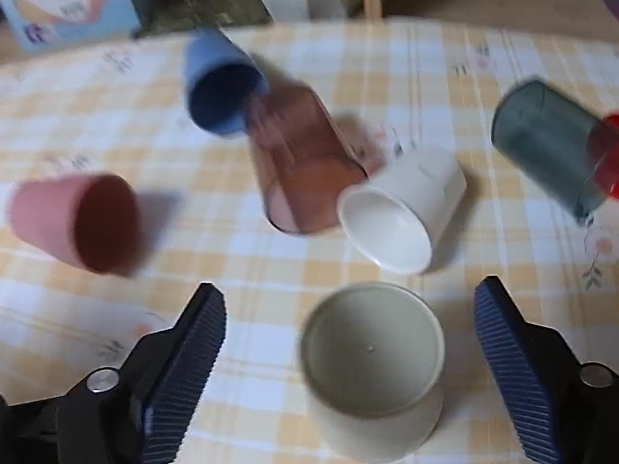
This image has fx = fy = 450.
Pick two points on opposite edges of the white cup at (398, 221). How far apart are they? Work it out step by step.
True span ≈ 8.4 cm
Edge pixels: (356, 247), (465, 181)
Apparent span = √((465 − 356)² + (247 − 181)²) = 127 px
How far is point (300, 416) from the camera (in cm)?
22.8
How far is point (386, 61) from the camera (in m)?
0.438
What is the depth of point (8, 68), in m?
0.549
